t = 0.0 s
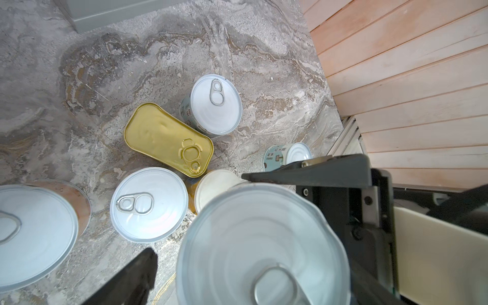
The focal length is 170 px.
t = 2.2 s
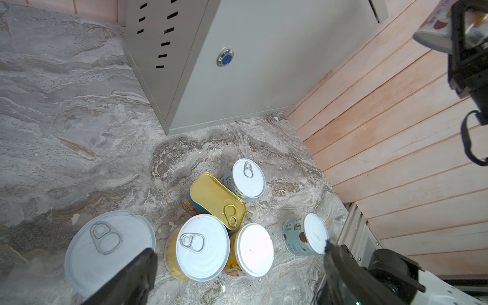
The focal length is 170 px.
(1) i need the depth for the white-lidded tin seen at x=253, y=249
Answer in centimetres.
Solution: Estimated at 24.6 cm.
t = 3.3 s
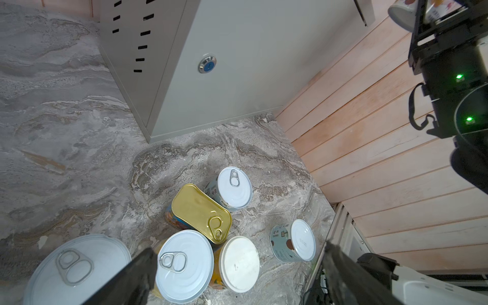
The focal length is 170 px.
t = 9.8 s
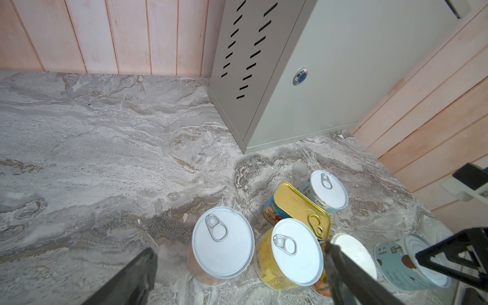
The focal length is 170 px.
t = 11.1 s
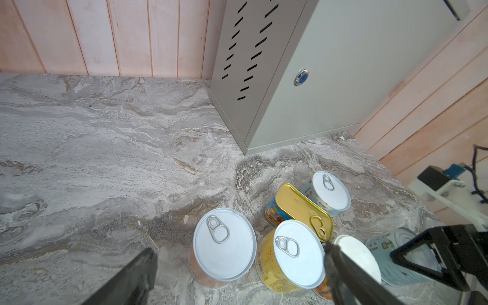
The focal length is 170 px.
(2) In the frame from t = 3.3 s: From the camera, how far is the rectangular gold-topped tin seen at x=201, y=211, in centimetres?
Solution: It's 26.9 cm away.
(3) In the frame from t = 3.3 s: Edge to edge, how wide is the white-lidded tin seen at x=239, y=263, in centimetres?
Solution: 6.9 cm or so.
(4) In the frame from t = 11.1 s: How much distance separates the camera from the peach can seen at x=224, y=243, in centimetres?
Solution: The depth is 19.8 cm.
